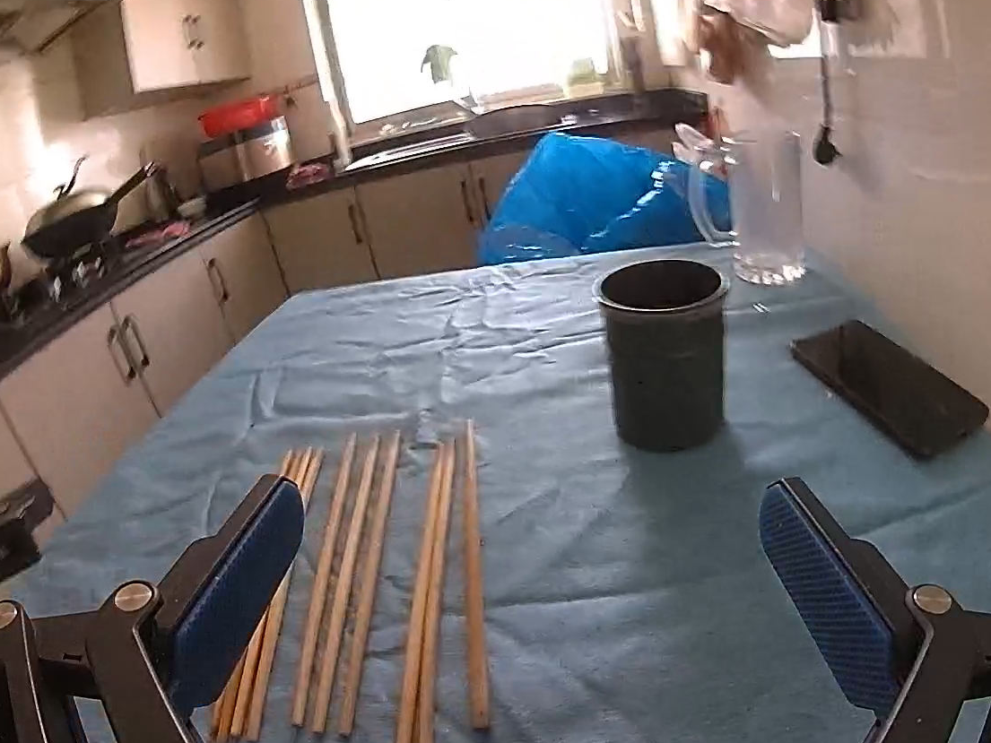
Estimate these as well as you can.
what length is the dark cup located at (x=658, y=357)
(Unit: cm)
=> around 12.2cm
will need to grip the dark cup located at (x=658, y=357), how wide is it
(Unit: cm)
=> Just about 6.8cm.
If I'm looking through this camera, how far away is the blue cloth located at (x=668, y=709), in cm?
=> I'd say 17.6cm.
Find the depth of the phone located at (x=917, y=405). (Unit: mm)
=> 295mm from the camera.
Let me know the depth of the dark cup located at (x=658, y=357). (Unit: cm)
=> Roughly 29.9cm from the viewpoint.
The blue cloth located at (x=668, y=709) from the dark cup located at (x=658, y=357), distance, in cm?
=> It comes to 18.4cm.
